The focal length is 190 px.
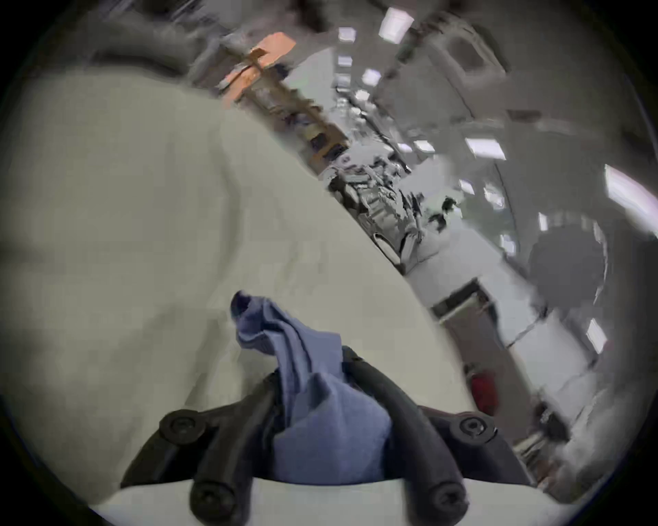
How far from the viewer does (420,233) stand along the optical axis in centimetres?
257.7

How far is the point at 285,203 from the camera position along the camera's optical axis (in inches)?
19.43

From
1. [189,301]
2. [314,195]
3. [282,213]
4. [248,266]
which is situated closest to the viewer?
[189,301]

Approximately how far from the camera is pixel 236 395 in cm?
13.1

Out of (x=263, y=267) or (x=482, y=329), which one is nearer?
(x=263, y=267)

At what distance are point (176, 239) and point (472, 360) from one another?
4.827ft

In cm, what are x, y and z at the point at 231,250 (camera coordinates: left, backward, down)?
(13.2, -24.3, -1.8)

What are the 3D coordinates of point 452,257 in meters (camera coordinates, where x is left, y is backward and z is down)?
(-2.089, -2.885, -0.111)

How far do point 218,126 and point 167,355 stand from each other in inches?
30.41

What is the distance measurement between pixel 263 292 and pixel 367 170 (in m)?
3.71

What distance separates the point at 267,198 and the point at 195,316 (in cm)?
35.2

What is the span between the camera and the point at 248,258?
0.853 ft

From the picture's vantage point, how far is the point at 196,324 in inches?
5.75

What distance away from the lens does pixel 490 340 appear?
91.2 cm

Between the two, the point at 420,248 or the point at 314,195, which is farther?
the point at 420,248

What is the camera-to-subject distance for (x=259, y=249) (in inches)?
11.50

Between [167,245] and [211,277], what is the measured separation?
6.4 cm

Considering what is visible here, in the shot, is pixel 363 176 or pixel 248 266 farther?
pixel 363 176

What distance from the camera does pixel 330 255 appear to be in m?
0.49

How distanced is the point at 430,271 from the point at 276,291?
11.189 ft

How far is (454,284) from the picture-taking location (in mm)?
2613

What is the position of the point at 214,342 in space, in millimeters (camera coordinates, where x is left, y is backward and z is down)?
(106, -150, 72)

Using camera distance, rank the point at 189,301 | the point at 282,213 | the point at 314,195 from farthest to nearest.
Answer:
the point at 314,195 > the point at 282,213 > the point at 189,301
